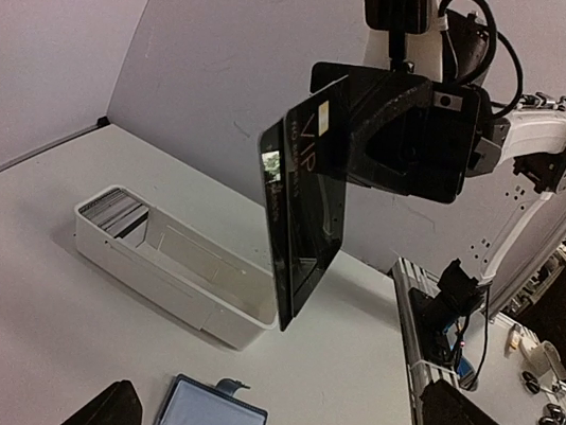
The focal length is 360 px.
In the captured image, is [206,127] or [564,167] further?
[206,127]

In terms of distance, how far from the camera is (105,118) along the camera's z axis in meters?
0.739

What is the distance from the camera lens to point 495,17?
0.549m

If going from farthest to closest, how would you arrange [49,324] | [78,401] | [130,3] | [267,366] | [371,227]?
[371,227] → [130,3] → [267,366] → [49,324] → [78,401]

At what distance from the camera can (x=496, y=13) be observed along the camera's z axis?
0.545m

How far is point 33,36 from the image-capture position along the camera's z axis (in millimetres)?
393

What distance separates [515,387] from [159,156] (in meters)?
0.894

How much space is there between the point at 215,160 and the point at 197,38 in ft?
0.853

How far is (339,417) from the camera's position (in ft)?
1.277

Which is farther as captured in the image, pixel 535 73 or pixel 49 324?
pixel 535 73

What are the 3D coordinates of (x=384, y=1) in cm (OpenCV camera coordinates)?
(5.4, -11.3, 16.6)

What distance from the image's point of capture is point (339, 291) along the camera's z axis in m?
0.620

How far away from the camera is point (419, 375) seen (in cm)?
51.2

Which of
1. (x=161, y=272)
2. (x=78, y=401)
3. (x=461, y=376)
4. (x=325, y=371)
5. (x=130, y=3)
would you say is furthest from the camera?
(x=130, y=3)

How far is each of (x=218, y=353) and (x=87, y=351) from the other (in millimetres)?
150

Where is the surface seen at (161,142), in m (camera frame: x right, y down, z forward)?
(-0.266, -0.154, 0.755)

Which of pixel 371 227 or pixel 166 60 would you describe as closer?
pixel 166 60

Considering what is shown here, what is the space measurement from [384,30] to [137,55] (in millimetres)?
668

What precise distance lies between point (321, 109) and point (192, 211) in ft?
1.673

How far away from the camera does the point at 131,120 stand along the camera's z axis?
0.745 metres

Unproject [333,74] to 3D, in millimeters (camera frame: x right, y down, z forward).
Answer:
(28, -77, 192)

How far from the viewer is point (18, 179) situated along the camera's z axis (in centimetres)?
43.8

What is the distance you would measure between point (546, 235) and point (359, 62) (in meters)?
0.597
